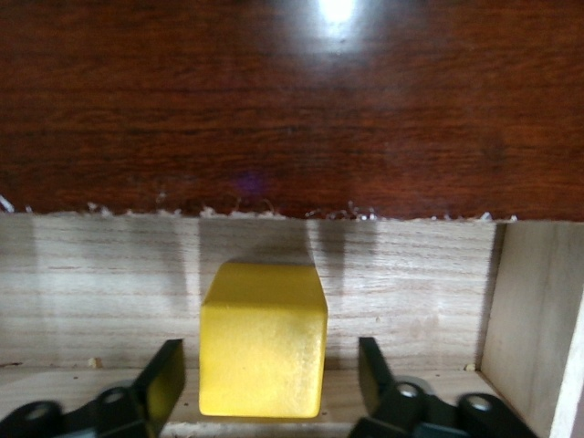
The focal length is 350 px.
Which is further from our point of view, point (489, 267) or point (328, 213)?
point (489, 267)

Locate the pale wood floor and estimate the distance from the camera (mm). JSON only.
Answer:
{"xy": [99, 274], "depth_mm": 179}

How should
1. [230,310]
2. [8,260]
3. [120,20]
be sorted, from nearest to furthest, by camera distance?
[120,20] → [230,310] → [8,260]

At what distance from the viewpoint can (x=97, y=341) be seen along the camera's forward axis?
185 mm

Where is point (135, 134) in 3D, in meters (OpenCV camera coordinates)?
(-0.038, -0.021, 0.084)

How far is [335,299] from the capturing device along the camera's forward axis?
0.187 m

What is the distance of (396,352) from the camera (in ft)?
0.640

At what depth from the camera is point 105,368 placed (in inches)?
7.40

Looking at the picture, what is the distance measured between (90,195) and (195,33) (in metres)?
0.046

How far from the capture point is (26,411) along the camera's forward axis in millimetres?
98

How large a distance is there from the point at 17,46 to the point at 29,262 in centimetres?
13.4

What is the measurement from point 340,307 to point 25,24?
166mm

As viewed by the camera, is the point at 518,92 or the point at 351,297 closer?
the point at 518,92

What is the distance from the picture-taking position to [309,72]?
0.273ft

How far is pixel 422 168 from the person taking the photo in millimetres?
88

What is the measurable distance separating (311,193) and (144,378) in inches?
3.46

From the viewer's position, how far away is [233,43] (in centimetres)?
8.2

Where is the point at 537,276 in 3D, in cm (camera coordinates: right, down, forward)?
(11.0, 2.5, 15.9)
